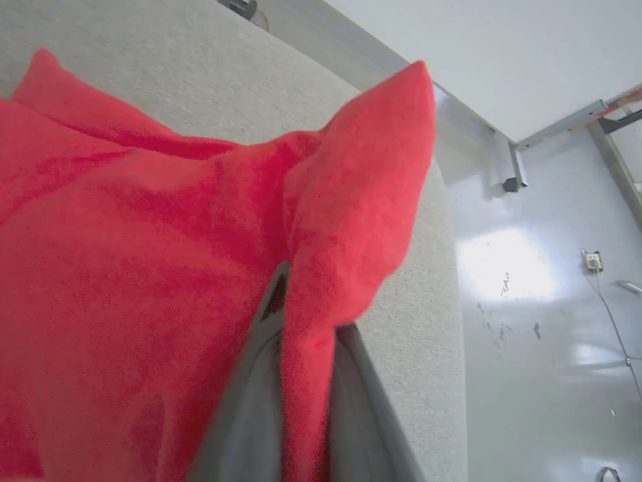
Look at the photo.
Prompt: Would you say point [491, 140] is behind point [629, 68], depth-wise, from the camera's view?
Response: Yes

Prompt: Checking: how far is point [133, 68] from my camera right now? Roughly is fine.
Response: 204 mm

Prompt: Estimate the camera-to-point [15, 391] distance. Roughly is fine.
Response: 116 mm

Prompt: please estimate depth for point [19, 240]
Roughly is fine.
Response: 123 mm

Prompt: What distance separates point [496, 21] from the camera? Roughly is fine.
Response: 938 mm

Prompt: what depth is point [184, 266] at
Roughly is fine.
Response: 145 mm

